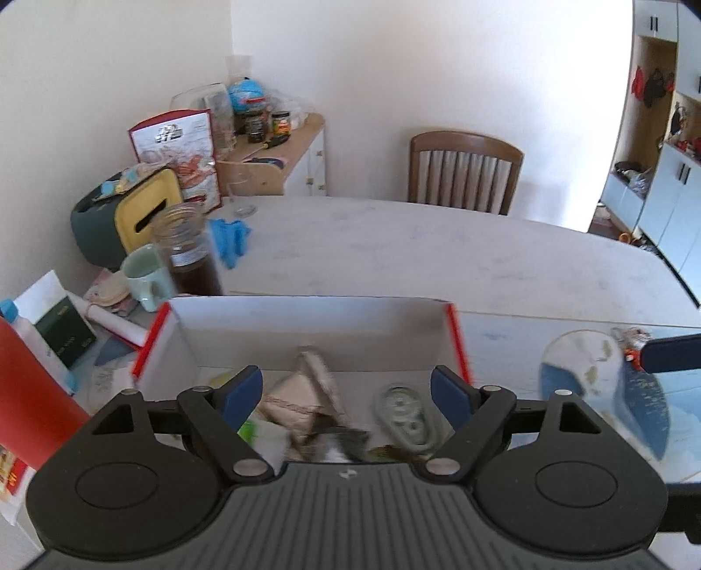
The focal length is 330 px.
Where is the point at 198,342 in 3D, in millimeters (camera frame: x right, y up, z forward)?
(-163, -56, 333)

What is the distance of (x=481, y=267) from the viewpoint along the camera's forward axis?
0.510 m

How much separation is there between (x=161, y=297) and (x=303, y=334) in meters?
0.228

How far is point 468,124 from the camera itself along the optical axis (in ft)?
3.592

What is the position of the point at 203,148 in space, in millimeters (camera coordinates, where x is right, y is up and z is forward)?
(-284, 281, 560)

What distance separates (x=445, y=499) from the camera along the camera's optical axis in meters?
0.050

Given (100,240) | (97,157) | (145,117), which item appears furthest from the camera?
(145,117)

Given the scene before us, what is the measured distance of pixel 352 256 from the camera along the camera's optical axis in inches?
20.88

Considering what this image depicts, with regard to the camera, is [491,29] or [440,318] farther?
[491,29]

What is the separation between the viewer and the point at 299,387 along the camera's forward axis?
28.7cm

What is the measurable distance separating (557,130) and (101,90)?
1523 mm

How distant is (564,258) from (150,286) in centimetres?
70.2

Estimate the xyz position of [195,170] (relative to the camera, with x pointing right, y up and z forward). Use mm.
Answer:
(-301, 241, 574)

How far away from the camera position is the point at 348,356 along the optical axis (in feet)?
1.124

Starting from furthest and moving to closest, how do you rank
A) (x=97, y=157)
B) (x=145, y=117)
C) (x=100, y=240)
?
(x=145, y=117), (x=97, y=157), (x=100, y=240)

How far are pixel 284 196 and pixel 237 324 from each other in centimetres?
45.0

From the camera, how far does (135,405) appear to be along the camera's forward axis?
7.7 cm

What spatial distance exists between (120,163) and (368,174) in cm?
94.6

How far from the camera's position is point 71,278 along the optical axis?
1.516 ft

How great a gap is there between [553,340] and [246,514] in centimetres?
46.2

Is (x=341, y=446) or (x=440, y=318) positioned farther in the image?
(x=440, y=318)

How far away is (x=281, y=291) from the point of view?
1.530ft

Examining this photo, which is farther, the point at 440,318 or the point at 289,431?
the point at 440,318
